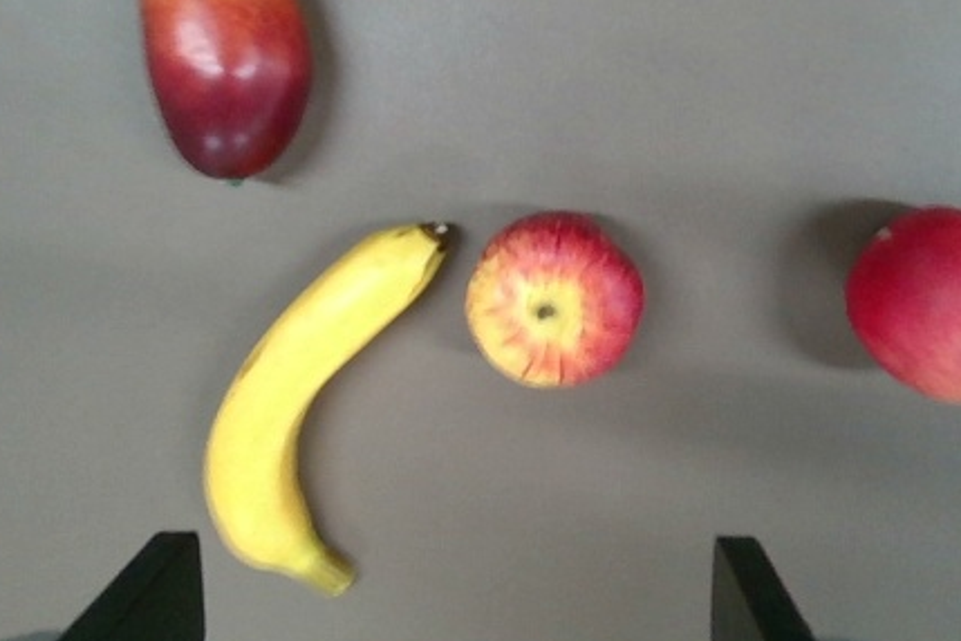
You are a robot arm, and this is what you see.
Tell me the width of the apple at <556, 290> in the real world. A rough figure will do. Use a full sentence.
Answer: Side to side, the width of the apple at <556, 290> is about 7 cm.
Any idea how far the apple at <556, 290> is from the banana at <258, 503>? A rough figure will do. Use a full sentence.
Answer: distance from the apple at <556, 290> to the banana at <258, 503> is roughly 18 cm
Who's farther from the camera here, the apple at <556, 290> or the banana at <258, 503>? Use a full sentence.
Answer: In this photo, of the apple at <556, 290> and the banana at <258, 503>, the more distant one is the banana.
